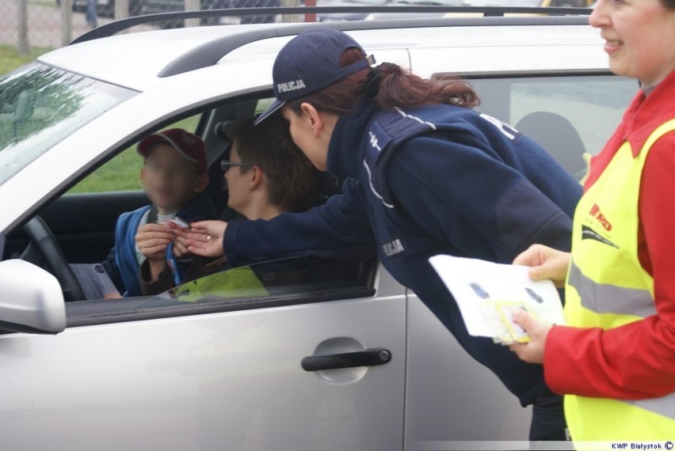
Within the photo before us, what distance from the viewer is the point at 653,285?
1.38 meters

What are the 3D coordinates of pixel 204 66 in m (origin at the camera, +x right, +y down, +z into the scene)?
(-0.34, -0.41, 2.29)

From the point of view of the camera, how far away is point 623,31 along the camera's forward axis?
1.44 meters

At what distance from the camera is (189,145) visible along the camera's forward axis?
9.89ft

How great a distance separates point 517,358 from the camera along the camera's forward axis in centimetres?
198

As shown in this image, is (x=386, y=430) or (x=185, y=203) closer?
(x=386, y=430)

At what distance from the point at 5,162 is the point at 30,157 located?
13 centimetres

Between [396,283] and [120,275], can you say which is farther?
[120,275]

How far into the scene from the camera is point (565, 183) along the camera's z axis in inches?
79.0

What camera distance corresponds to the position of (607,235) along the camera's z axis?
1419 mm

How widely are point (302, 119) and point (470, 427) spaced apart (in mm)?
881

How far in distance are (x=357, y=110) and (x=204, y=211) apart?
103cm

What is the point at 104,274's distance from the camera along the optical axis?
2.77 meters

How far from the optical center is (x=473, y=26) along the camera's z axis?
109 inches

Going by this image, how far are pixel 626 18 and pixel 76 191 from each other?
3.05 m

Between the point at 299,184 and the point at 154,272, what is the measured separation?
1.65 ft

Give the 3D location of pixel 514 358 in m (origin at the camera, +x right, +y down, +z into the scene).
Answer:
(0.39, 0.29, 1.98)

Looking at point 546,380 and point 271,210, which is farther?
point 271,210

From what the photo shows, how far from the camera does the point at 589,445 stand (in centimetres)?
154

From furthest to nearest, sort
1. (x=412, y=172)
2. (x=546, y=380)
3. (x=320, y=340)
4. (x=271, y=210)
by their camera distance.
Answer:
(x=271, y=210)
(x=320, y=340)
(x=412, y=172)
(x=546, y=380)

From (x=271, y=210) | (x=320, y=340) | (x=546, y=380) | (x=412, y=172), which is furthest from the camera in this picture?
(x=271, y=210)

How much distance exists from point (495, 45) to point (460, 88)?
43cm

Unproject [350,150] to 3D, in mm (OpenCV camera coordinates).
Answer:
(30, -171, 2059)
